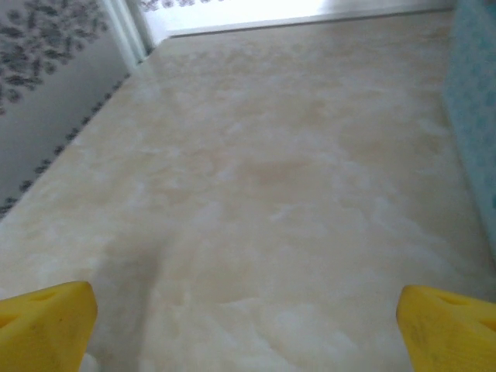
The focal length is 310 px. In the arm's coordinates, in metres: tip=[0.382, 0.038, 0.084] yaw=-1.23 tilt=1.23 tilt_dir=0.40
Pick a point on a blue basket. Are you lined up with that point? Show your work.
Blue basket: pixel (469, 91)
Spot straight below the gripper: (268, 362)
Gap right in the image: about 0.133 m
Gap up in the image: about 0.129 m
Image right, in the arm's axes = (cos(yaw), sin(yaw)) = (cos(-1.23), sin(-1.23)) = (0.334, -0.942)
Image up, in the arm's axes = (-sin(yaw), cos(yaw)) = (0.942, 0.334)
Move = gap right * image right + gap up * image up = 0.133 * (0.334, -0.942) + 0.129 * (0.942, 0.334) = (0.166, -0.082) m
Goal = tip + move = (0.382, 0.038) + (0.166, -0.082) = (0.548, -0.044) m
Distance to move = sqrt(0.166^2 + (-0.082)^2) = 0.185 m
Lined up (within 0.02 m)? 0.185 >= 0.02, so no
